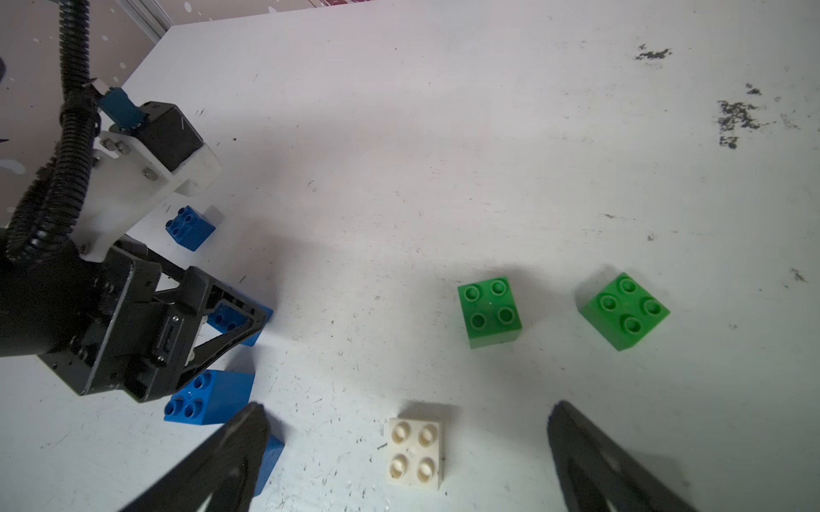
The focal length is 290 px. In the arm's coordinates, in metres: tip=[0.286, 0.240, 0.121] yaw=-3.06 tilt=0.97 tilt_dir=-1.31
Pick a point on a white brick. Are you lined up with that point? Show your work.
White brick: at (414, 452)
Spot straight below the gripper: (450, 415)
Gap right in the image ≈ -0.019 m
Gap up in the image ≈ -0.019 m
Image right, in the arm's axes = (cos(yaw), sin(yaw)) = (cos(-3.06), sin(-3.06)) = (-0.997, -0.082)
Image up, in the arm's axes = (-sin(yaw), cos(yaw)) = (0.082, -0.997)
Move = gap right · image right + gap up · image up = -0.019 · (-0.997, -0.082) + (-0.019) · (0.082, -0.997) = (0.017, 0.021) m
Target = tip + move = (0.286, 0.240) + (0.017, 0.021) = (0.303, 0.261) m
Length of the move = √(0.017² + 0.021²) = 0.027 m
Lined up (within 0.02 m)? 0.027 ≥ 0.02, so no
